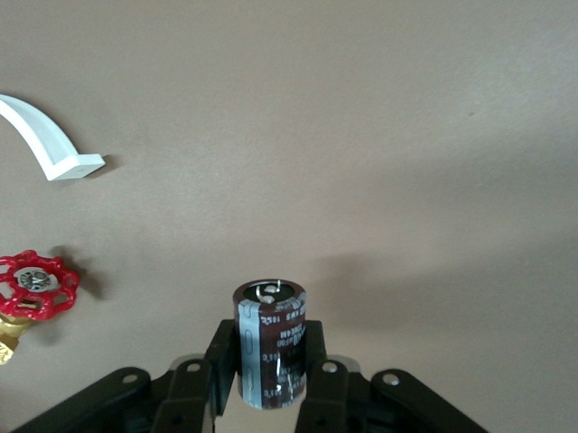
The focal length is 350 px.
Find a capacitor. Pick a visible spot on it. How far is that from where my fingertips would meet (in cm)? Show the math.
Where the fingertips would meet: pixel (269, 352), depth ≈ 16.4 cm
Capacitor: pixel (269, 306), depth ≈ 13.4 cm
Ahead = object depth - fingertip depth = 13.4 - 16.4 = -3.0 cm
Right of the fingertips ≈ 0.2 cm
Down from the fingertips ≈ -2.9 cm
Straight-line distance = sqrt(ahead^2 + right^2 + down^2) = sqrt((-3.0)^2 + 0.2^2 + (-2.9)^2) = 4.2 cm
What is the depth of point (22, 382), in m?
0.26
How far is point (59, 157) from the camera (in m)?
0.22
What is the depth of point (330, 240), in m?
0.21
